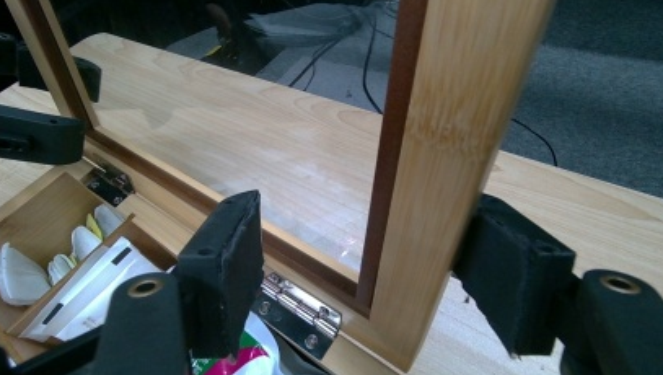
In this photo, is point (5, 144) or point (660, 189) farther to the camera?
point (660, 189)

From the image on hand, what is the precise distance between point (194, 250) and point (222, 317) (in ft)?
0.046

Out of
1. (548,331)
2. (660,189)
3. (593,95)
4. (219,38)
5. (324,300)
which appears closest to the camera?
(548,331)

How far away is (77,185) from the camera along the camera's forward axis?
216 mm

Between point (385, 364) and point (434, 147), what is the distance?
0.084 meters

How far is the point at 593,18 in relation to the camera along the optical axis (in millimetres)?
1431

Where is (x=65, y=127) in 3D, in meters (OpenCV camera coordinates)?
(-0.121, -0.027, 0.158)

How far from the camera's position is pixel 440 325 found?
7.82 inches

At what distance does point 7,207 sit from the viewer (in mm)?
196

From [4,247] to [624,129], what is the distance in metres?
1.411

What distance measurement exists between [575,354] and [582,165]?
1.189 metres

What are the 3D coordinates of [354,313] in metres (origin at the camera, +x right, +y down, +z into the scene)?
(0.008, 0.044, 0.123)

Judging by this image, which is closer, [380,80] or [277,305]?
[277,305]

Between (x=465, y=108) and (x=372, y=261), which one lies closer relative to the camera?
(x=465, y=108)

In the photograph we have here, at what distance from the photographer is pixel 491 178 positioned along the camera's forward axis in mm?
253

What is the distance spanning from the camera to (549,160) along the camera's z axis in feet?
3.466

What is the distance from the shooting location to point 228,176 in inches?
11.32

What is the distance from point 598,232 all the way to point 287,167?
21.5 centimetres

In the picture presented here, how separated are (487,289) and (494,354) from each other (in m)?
0.134

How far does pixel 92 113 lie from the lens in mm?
198

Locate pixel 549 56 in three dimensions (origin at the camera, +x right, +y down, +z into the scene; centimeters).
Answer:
(81.7, -49.1, 132.9)

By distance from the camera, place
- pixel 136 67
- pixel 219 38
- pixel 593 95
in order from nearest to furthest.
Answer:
pixel 136 67
pixel 593 95
pixel 219 38

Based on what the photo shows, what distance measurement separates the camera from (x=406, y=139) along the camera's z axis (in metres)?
0.078
